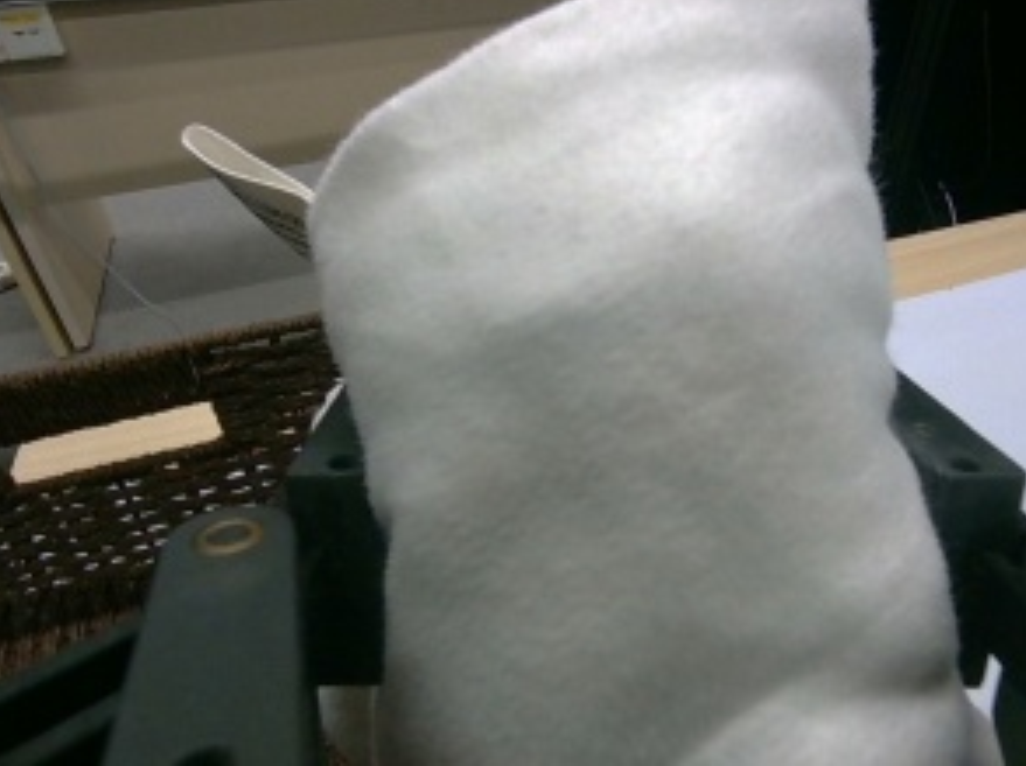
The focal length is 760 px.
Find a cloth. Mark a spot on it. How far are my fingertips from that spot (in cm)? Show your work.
Where the fingertips would meet: pixel (620, 397), depth ≈ 11.4 cm
Cloth: pixel (621, 362), depth ≈ 5.9 cm
Forward = object depth - fingertip depth = 5.9 - 11.4 = -5.5 cm
Right of the fingertips ≈ -0.5 cm
Down from the fingertips ≈ -0.6 cm
Distance = √(forward² + right² + down²) = √((-5.5)² + (-0.5)² + (-0.6)²) = 5.6 cm
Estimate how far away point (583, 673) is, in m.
0.061
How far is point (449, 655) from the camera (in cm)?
6.5
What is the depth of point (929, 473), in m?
0.077
